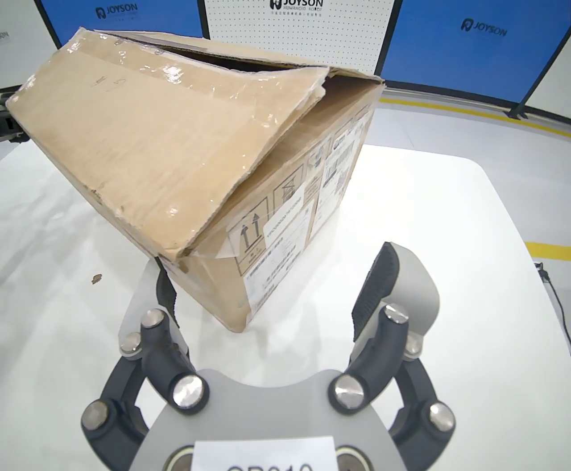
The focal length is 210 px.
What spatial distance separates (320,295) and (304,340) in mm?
53

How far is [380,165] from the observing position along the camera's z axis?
15.43 inches

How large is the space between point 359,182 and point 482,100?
109.31 inches

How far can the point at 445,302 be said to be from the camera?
250 mm

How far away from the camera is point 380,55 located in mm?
1787

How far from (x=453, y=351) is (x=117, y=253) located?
1.382 feet

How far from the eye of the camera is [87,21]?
1.586m

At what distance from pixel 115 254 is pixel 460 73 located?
2.860m

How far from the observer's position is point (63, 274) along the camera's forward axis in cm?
27.1

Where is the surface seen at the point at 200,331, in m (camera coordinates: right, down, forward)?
(-0.083, 0.103, 0.232)

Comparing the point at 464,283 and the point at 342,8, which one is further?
the point at 342,8

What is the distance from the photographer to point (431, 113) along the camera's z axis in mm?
1867

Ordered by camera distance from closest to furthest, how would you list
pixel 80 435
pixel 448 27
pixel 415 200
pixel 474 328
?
pixel 80 435, pixel 474 328, pixel 415 200, pixel 448 27

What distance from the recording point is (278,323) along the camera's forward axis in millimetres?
238

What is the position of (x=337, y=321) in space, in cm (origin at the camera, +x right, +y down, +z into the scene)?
(6.4, 9.6, 23.9)

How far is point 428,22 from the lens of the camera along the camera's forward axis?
1537 mm

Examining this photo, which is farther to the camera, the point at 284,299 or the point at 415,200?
the point at 415,200
